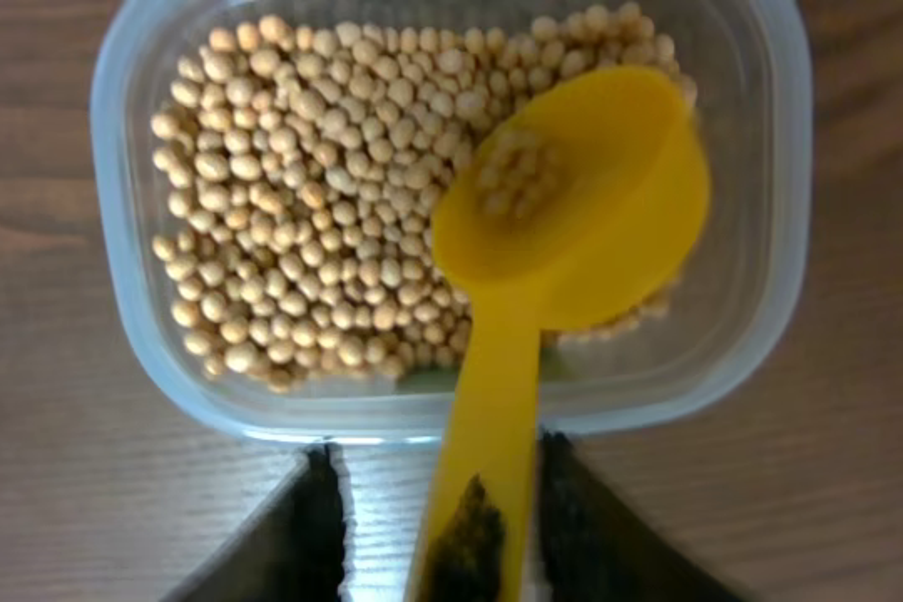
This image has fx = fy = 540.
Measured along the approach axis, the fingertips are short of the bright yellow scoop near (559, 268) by 4 centimeters.
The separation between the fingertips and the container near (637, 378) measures 7 centimeters.
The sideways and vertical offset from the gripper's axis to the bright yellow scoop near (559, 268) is 3 centimeters right and 3 centimeters up.
